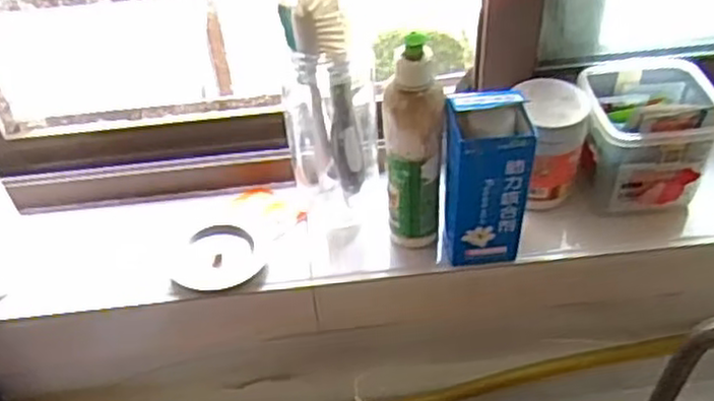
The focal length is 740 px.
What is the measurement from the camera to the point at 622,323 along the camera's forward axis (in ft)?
2.170

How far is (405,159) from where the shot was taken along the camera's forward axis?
54.9 cm

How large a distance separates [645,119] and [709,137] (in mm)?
52

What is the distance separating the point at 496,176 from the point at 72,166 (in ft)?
1.354

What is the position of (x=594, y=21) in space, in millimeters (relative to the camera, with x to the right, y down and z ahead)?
(205, -151, 650)

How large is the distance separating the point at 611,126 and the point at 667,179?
6.9cm

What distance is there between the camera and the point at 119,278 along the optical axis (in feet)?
1.976

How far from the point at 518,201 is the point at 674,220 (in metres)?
0.180

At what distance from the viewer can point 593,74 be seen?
64.1cm

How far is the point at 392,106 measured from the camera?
0.535 meters

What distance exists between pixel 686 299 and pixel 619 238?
0.078 meters

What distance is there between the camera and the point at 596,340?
67.4 cm

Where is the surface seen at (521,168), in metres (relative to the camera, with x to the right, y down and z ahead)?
(0.117, -0.022, 0.527)

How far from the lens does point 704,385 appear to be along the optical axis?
676 mm

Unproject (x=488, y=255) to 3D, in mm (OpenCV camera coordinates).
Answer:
(106, 45, 591)

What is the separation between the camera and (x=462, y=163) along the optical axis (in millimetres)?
527

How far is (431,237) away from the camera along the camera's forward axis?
0.612 metres
